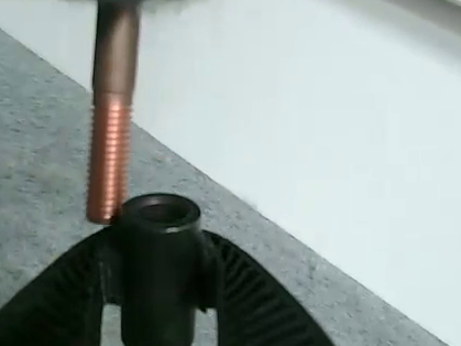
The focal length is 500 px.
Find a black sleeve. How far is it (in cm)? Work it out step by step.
Position in the image: (155, 267)
Endpoints: (121, 280), (217, 269)
Size in the image = √((217 - 121)² + (280 - 269)²) = 97 px
Physical size ≈ 2.2 cm
Depth = focal length · physical size / size in the image = 500 · 2.2 / 97 = 11.3 cm
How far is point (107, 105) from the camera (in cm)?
10.2
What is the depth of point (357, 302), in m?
0.399
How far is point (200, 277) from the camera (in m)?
0.118
